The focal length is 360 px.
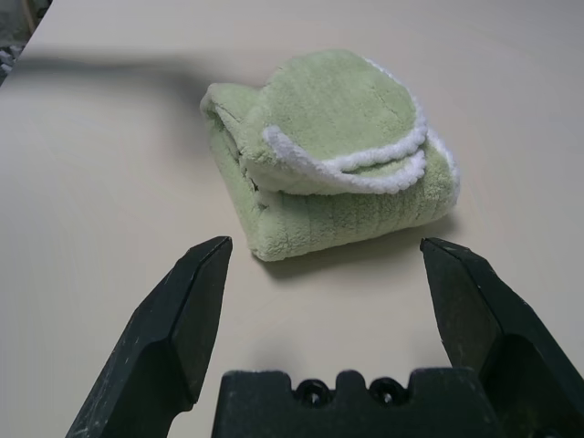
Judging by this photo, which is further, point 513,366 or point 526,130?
point 526,130

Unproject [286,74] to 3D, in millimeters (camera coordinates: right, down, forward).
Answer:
(0, -87, 211)

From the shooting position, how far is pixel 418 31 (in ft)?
1.654

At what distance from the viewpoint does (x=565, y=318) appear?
0.625 feet

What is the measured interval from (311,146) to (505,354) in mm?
136

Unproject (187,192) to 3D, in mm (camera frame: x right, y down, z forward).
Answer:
(-65, -19, 238)

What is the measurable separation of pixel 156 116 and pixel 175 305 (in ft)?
0.834

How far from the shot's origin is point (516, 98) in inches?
14.83

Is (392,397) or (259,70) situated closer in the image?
(392,397)

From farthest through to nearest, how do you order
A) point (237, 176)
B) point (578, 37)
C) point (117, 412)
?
point (578, 37)
point (237, 176)
point (117, 412)

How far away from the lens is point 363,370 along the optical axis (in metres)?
0.163

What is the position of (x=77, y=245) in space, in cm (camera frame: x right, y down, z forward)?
(-11.6, 1.4, 19.8)

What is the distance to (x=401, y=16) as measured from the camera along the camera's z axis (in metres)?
0.548

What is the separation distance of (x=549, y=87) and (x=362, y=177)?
0.373 m

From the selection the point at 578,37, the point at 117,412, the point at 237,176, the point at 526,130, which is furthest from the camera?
the point at 578,37

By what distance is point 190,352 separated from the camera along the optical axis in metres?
0.086

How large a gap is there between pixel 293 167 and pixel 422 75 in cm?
30.6

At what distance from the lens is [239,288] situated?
189 mm

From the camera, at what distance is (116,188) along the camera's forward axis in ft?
0.769

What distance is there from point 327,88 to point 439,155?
7.6 cm

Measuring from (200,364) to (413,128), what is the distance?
0.170 metres

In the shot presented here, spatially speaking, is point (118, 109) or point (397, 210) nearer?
point (397, 210)

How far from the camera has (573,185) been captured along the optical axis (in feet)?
0.903
